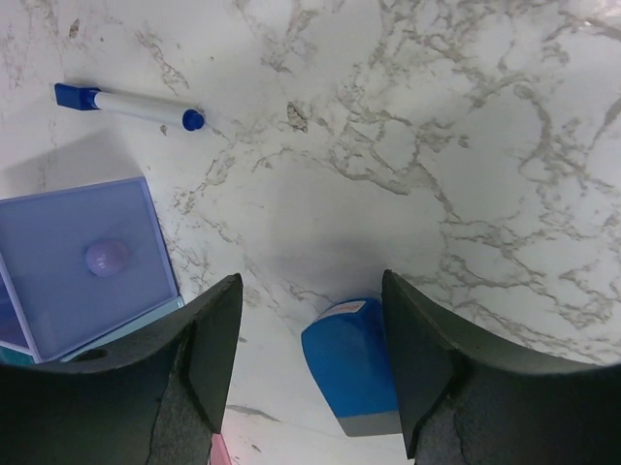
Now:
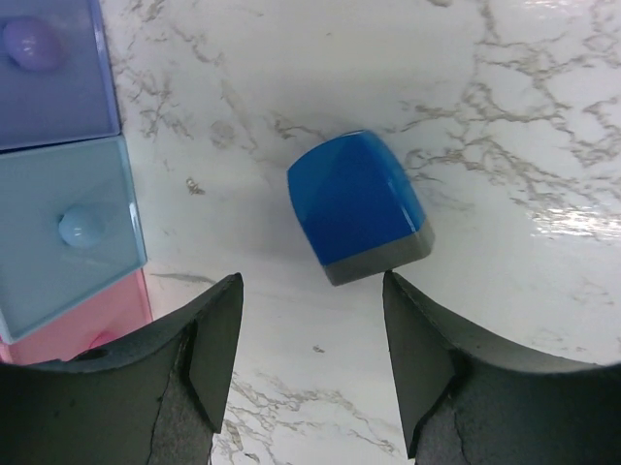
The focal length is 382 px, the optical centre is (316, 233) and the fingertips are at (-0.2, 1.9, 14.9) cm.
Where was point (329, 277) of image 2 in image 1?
[343, 428]
